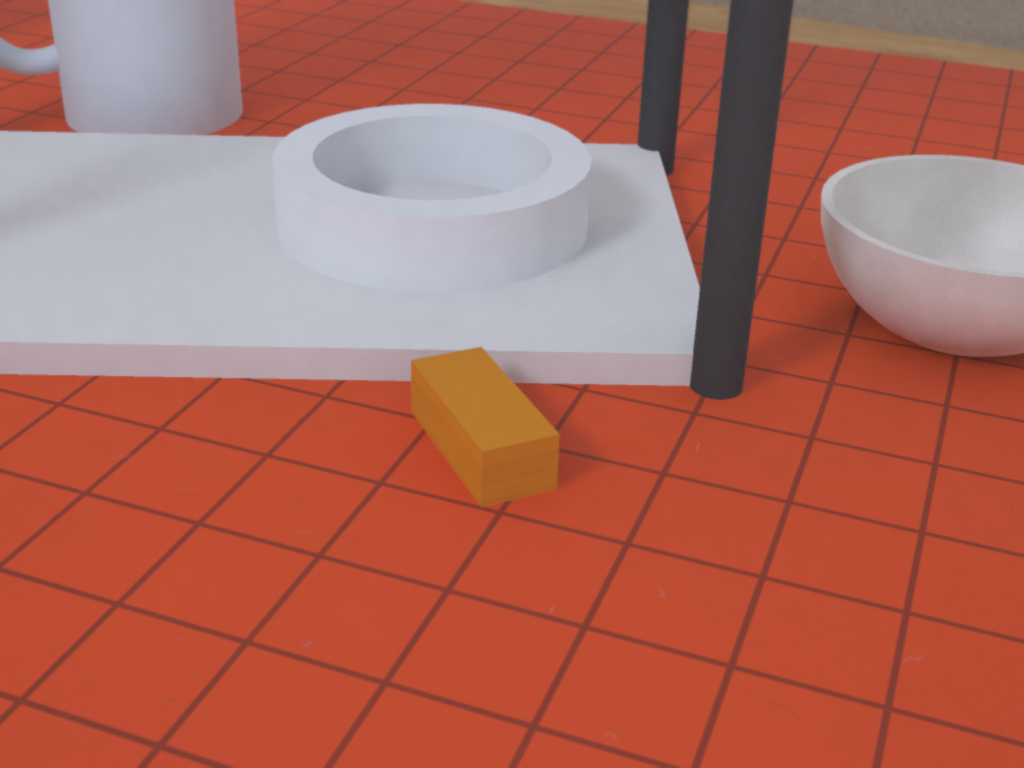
viewer distance to the block:
318 millimetres.
the block breadth:
25 millimetres.
